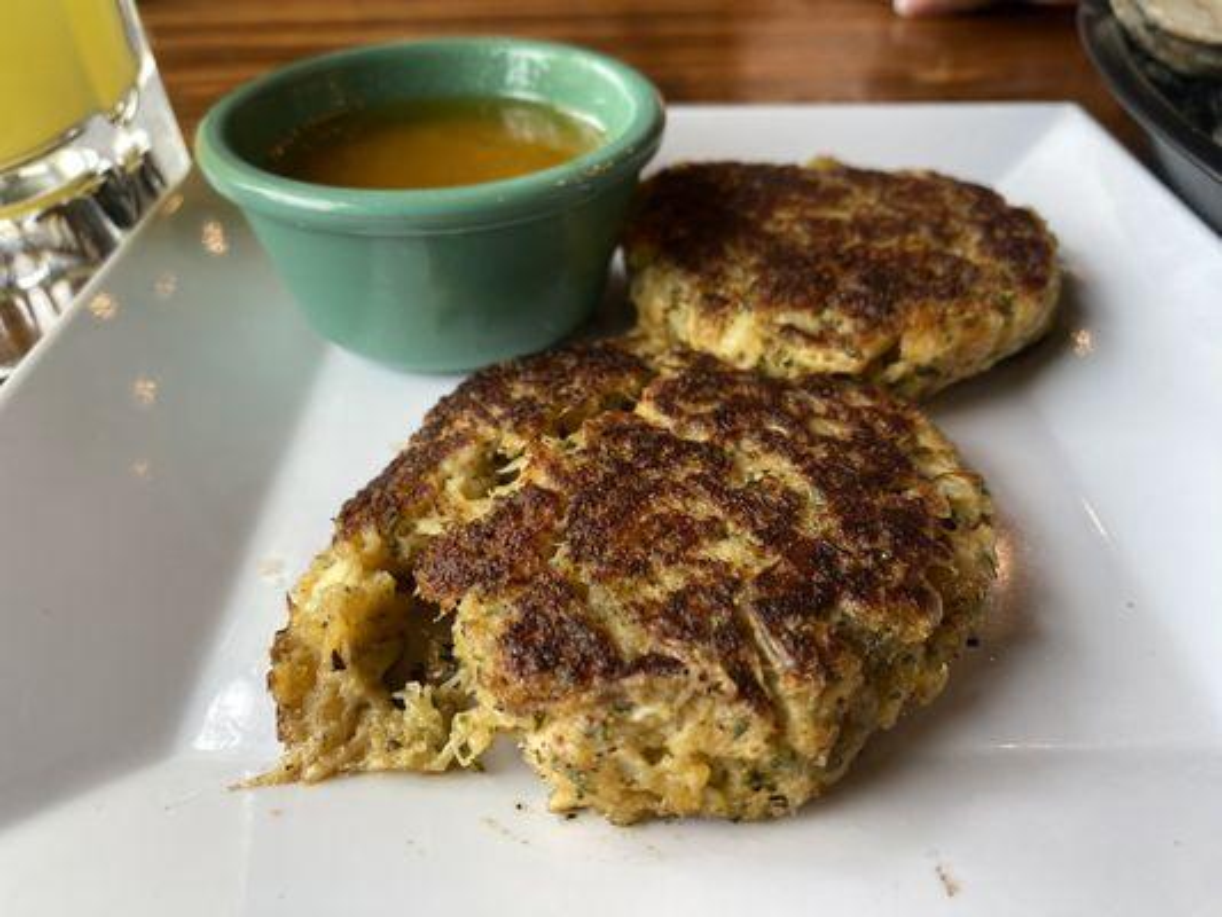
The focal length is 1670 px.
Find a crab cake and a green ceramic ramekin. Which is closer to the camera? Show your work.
Crab cake: at (643, 585), depth: about 21.1 cm
Green ceramic ramekin: at (439, 234), depth: about 24.9 cm
Comparison: 21.1 < 24.9
Closer to the camera: crab cake
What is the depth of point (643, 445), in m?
0.231
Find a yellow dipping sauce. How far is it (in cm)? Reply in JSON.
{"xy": [434, 143], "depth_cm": 27.2}
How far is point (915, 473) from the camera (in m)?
0.231
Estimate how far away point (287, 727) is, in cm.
21.5
